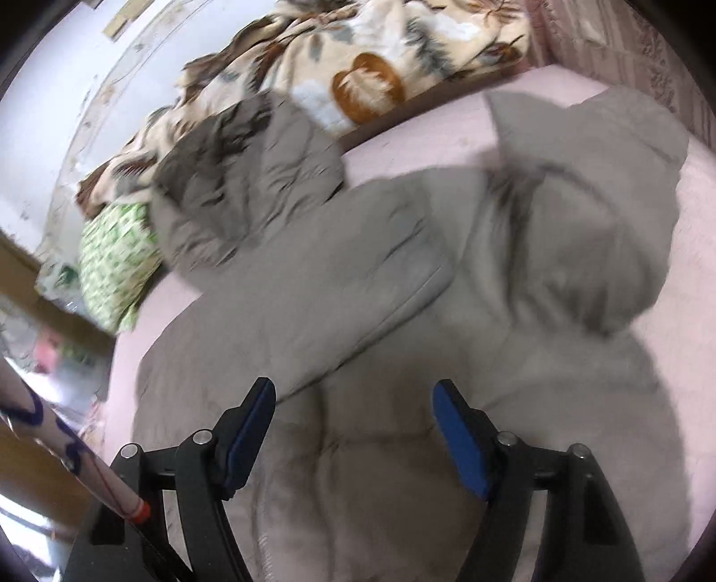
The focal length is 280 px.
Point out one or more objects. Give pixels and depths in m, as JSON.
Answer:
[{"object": "jacket", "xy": [381, 314], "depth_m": 0.174}]

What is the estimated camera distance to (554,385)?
9.6 centimetres

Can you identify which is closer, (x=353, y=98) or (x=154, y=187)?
(x=154, y=187)

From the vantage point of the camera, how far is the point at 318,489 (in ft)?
0.451

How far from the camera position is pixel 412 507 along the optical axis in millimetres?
107

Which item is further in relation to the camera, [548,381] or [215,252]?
[215,252]

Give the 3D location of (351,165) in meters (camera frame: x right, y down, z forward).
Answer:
(-0.005, -0.208, 0.360)

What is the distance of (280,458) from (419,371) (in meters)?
0.110

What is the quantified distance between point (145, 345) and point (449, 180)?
619 mm

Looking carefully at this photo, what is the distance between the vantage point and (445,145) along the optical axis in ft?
0.896

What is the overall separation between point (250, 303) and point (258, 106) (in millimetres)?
282

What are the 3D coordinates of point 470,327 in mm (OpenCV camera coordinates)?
(64, 10, 142)

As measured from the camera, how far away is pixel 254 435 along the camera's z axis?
0.078 meters

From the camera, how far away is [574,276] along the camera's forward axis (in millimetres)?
93

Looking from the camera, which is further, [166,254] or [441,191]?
[166,254]

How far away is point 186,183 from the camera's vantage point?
30.6 centimetres

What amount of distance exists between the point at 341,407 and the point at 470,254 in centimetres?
12.7

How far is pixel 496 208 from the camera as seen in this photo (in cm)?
16.1
